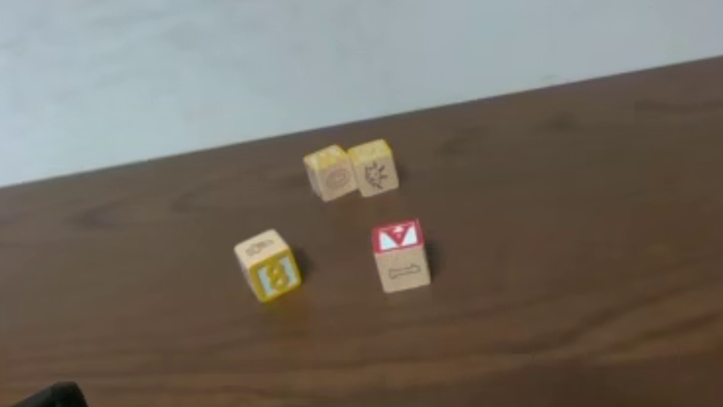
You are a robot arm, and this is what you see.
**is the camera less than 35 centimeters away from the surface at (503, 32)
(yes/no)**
No

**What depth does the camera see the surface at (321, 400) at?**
Maybe 32.7 centimeters.

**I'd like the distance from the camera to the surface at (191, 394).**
I'd estimate 35.3 centimeters.

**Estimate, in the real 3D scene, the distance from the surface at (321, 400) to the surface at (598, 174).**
Straight line: 25.1 centimeters.

